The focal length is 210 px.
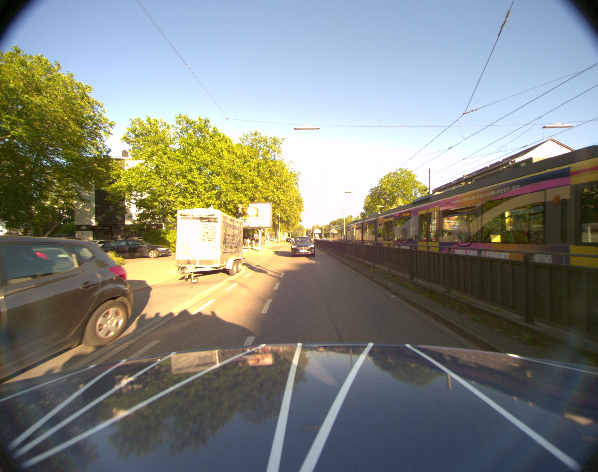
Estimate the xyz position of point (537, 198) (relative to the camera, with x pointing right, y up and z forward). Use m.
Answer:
(5.60, 0.93, 4.95)

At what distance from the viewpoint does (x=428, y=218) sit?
360 inches

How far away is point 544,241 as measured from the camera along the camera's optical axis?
4.80 m

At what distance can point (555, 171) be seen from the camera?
4.80 meters

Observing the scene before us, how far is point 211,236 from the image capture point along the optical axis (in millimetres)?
7526

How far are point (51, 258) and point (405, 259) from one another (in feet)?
22.5

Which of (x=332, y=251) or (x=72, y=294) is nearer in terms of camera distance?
(x=72, y=294)

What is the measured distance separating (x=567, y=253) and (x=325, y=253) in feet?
53.5

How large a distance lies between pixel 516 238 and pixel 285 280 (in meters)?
7.07

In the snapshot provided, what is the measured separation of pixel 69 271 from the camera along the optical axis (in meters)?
2.74

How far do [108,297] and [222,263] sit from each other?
474cm

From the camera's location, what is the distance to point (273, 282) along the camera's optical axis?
7920 mm

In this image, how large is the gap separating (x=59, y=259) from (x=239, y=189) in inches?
744

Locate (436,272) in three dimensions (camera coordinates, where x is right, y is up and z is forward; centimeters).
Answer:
(290, -72, 447)

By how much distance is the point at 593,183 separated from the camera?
409 centimetres

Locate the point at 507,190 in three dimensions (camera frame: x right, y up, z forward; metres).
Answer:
(5.60, 1.29, 5.66)

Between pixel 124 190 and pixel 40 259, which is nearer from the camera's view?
pixel 40 259

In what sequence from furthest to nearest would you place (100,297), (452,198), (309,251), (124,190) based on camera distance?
(124,190) > (309,251) > (452,198) > (100,297)

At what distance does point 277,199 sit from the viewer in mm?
22805

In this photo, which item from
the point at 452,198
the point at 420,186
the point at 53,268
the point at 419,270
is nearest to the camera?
the point at 53,268

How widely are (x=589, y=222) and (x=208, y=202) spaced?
784 inches

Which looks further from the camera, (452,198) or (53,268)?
(452,198)

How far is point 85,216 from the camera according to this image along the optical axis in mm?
27720
